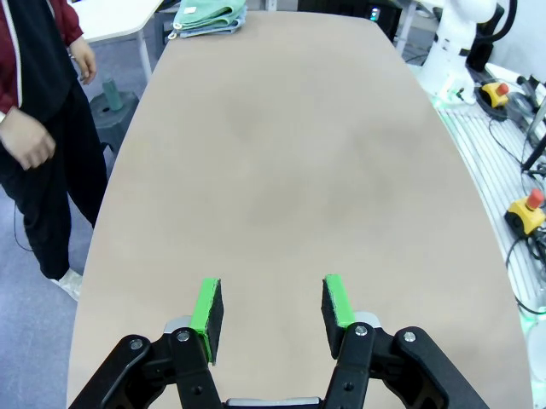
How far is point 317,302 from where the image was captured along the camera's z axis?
0.342 m

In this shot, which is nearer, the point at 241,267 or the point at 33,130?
the point at 241,267

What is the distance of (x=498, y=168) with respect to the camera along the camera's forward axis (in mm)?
682

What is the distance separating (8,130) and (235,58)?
50.2 cm

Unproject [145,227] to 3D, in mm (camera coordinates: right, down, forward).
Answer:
(-167, 22, 388)

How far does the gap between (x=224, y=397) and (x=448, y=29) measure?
958mm

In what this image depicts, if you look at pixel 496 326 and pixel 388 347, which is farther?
pixel 496 326

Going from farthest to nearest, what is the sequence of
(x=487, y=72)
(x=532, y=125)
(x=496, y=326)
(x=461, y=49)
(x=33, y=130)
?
(x=487, y=72), (x=532, y=125), (x=461, y=49), (x=33, y=130), (x=496, y=326)

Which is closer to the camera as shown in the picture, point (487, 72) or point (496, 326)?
point (496, 326)

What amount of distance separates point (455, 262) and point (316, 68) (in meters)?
0.478

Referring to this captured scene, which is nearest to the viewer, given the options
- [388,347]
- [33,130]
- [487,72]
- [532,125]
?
[388,347]

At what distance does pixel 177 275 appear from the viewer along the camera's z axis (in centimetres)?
35.3

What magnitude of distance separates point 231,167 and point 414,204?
0.277 metres

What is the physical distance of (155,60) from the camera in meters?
2.244

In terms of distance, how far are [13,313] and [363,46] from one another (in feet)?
5.973

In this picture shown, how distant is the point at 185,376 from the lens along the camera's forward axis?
0.080 metres

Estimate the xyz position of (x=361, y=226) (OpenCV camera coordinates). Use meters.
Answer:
(0.120, 0.021, 0.402)

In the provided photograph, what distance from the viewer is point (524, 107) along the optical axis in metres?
0.780

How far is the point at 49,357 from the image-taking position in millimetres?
1004

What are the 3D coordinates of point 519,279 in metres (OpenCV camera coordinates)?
(0.537, 0.148, 0.501)

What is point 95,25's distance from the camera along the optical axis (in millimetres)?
808

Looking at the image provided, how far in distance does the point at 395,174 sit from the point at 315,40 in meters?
0.456

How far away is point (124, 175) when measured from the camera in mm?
436
